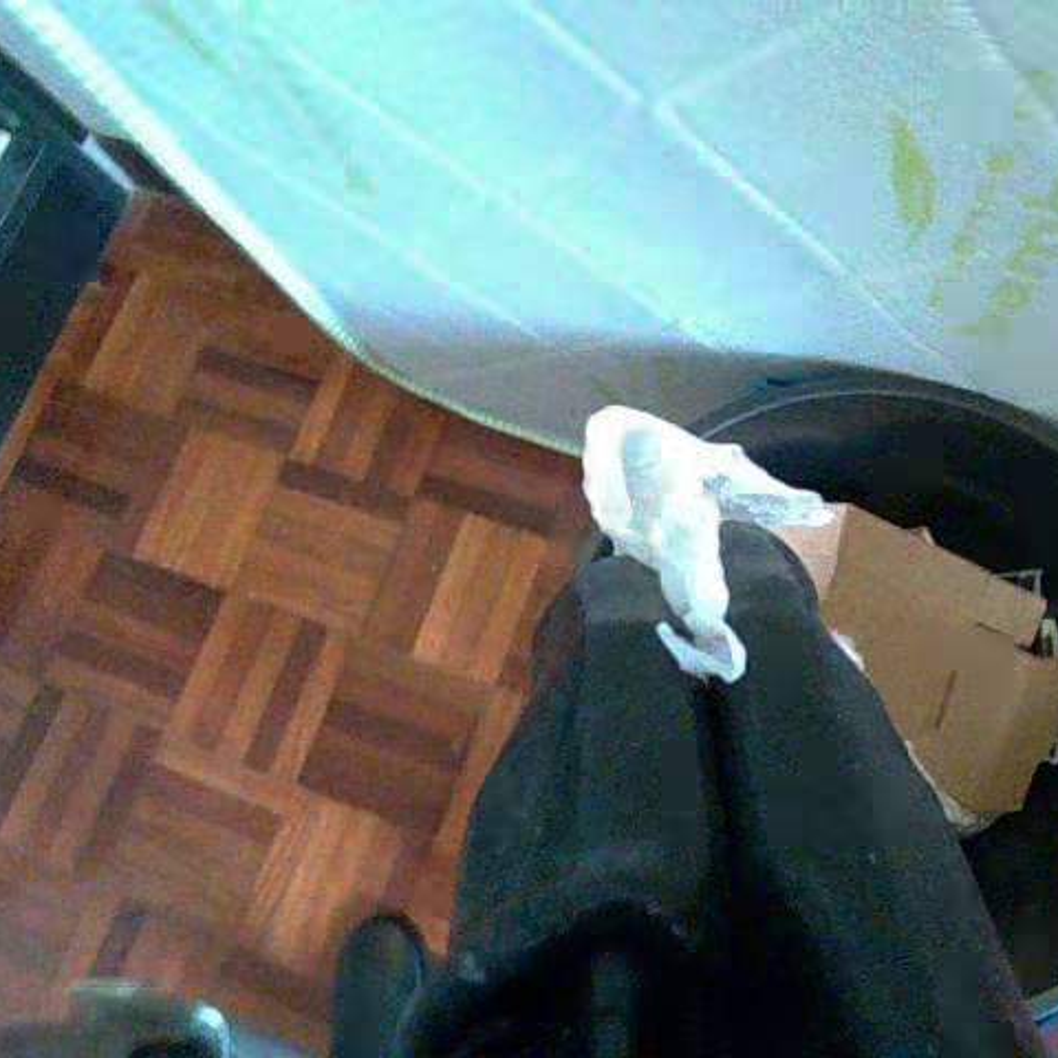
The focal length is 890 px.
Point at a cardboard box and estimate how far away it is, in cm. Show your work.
Position in the image: (937, 629)
Endpoints: (874, 516), (1035, 766)
Apparent size = √((1035 − 874)² + (766 − 516)²) = 297 px
True size ≈ 16.0 cm
Depth = focal length × true size ÷ apparent size = 890 × 16.0 ÷ 297 = 47.9 cm
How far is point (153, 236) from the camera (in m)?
0.844
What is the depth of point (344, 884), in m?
0.714
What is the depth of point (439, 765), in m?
0.725
